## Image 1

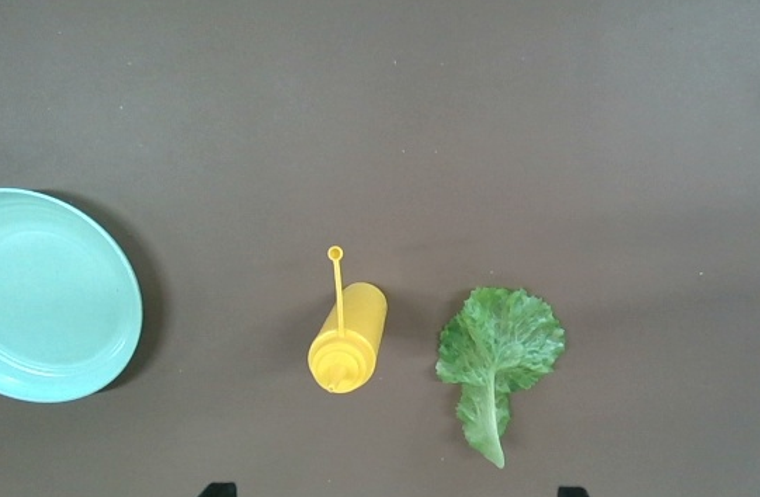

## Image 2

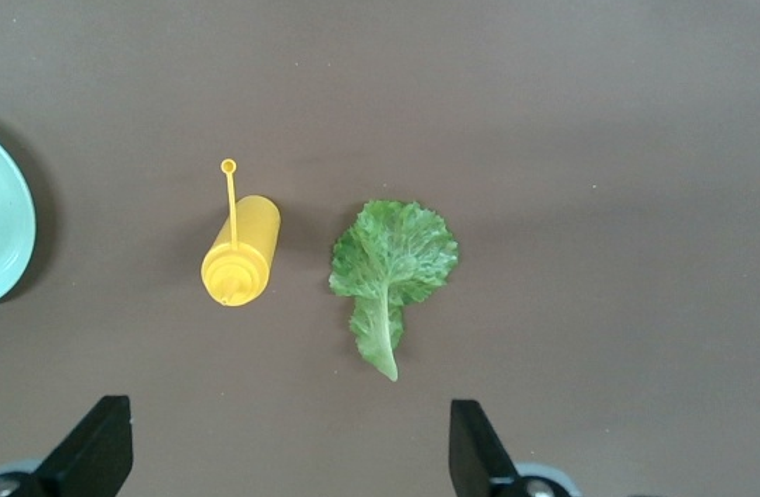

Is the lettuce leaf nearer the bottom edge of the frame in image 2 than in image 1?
no

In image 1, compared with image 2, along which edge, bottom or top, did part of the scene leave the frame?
bottom

